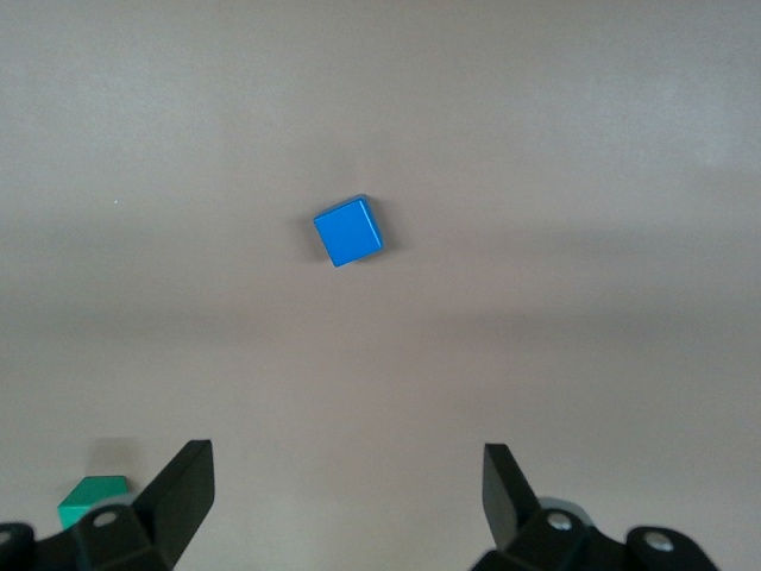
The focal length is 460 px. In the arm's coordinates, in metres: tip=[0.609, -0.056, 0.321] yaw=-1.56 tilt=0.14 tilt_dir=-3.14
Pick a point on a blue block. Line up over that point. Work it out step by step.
Blue block: at (347, 226)
Spot straight below the gripper: (369, 266)
Error right in the picture: about -0.017 m
Error up in the picture: about 0.047 m
Picture right, in the arm's axes = (cos(yaw), sin(yaw)) = (cos(-1.56), sin(-1.56)) = (0.011, -1.000)
Picture up, in the arm's axes = (-sin(yaw), cos(yaw)) = (1.000, 0.011)
Move = error right * picture right + error up * picture up = -0.017 * (0.011, -1.000) + 0.047 * (1.000, 0.011) = (0.047, 0.018) m
New position = tip + move = (0.609, -0.056) + (0.047, 0.018) = (0.656, -0.038) m
Length of the move = sqrt(0.047^2 + 0.018^2) = 0.050 m
Lined up before the move (within 0.02 m)? 0.050 >= 0.02, so no
